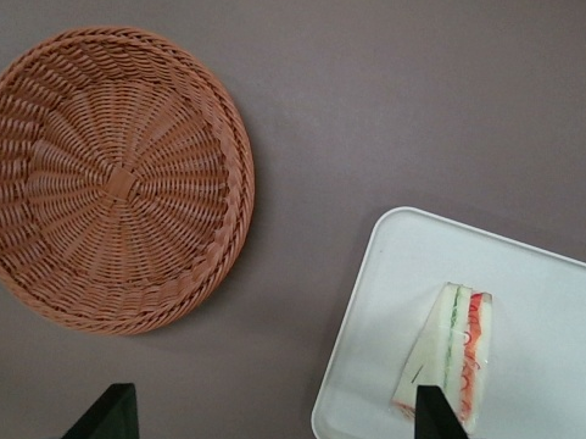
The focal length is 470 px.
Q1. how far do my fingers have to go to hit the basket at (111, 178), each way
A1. 19.7 cm to the left, 6.0 cm up, 34.1 cm forward

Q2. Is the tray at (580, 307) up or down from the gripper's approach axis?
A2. Down

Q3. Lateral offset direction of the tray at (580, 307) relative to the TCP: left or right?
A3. Right

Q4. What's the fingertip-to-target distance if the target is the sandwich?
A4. 31.7 cm

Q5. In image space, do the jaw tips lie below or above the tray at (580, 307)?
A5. Below

